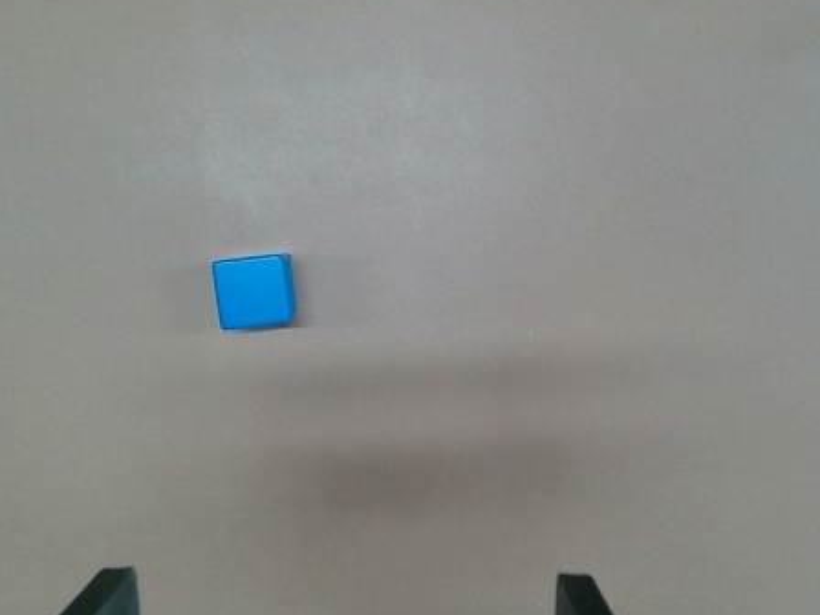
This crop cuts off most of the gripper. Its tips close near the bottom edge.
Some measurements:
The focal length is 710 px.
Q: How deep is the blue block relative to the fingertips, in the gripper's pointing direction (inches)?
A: 13.9 inches
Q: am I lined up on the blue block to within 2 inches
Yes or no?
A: no
